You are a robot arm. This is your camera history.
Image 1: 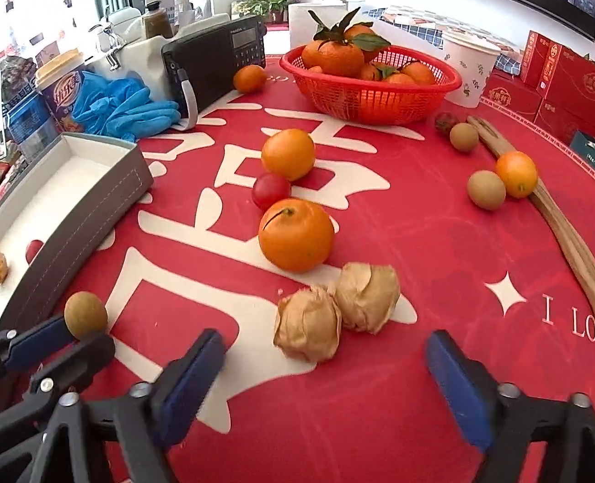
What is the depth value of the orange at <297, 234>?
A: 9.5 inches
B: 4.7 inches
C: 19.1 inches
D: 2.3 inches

B

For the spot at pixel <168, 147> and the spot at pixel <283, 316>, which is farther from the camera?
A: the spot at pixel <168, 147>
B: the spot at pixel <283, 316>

A

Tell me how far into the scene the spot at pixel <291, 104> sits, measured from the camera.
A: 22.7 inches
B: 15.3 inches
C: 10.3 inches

C

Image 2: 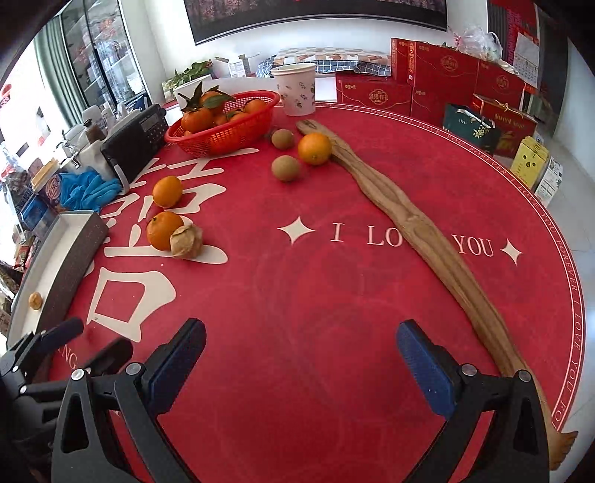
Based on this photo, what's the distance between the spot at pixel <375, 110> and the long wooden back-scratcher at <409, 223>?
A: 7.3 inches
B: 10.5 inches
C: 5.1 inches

B

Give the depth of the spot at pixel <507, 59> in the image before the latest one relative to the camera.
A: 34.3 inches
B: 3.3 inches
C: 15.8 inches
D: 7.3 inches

A

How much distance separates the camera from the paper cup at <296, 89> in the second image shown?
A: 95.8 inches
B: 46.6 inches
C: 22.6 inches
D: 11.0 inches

D

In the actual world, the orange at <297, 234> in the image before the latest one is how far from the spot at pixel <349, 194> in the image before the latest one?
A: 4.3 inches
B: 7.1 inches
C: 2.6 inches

C

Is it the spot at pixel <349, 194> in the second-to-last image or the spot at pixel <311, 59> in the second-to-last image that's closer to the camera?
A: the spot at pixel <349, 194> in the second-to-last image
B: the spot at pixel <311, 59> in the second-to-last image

A

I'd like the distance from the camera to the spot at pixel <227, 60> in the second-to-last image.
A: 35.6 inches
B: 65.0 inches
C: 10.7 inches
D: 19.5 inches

C

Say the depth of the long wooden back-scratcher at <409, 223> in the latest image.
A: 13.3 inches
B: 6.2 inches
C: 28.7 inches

B

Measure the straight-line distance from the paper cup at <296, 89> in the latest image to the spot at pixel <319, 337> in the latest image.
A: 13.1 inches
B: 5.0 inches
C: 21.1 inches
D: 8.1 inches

A

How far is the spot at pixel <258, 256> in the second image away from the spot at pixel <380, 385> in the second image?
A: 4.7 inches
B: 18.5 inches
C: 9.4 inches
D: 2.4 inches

A

